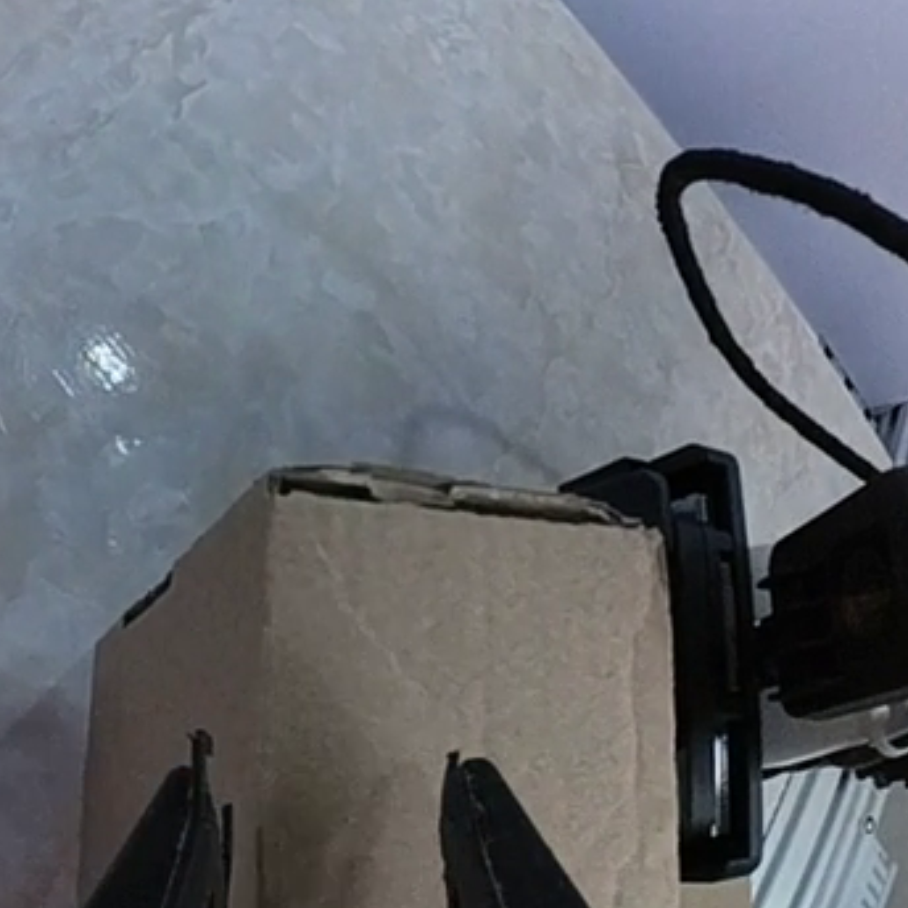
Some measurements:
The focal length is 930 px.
> How much more must the gripper move forward for its fingers to be level with the cardboard box at pixel (x=365, y=624)? No need to be exact.
About 1 in.
